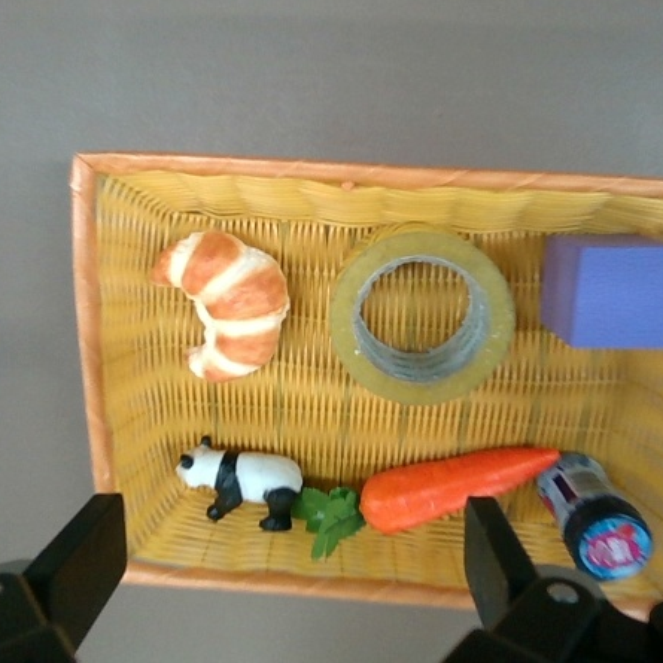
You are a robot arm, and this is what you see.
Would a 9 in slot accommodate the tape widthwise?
yes
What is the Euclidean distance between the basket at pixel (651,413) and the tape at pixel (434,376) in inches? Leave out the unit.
6.3
